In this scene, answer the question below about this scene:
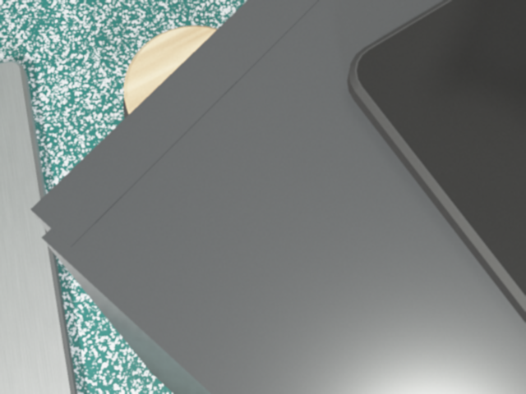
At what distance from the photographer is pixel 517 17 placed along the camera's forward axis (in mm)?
243

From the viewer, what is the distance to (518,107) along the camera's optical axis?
0.23 m

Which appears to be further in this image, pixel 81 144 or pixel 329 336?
pixel 81 144

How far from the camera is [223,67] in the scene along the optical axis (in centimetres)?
24.6

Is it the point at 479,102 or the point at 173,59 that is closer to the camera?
the point at 479,102

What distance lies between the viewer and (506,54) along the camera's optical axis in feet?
0.79

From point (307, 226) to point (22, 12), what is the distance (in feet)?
1.23

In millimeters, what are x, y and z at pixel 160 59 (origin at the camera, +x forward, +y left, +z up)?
(415, 50, 67)

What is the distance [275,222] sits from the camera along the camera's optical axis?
0.758ft

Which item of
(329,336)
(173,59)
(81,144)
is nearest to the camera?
(329,336)

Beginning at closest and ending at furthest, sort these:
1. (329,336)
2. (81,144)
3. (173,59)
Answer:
(329,336) → (173,59) → (81,144)

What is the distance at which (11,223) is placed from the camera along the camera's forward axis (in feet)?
1.58

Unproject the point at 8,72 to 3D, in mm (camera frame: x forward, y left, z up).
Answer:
(516, 154, 75)

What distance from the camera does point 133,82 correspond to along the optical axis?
0.41 m

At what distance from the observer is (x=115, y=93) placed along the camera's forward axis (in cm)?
52.5

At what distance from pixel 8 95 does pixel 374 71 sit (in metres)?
0.33

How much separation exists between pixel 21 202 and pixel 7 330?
74 millimetres

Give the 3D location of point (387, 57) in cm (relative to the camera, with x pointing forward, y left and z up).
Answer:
(23.9, -3.5, 3.9)

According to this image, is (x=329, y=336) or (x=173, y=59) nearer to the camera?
(x=329, y=336)

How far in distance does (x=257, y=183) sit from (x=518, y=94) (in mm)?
76

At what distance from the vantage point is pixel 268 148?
0.24 m
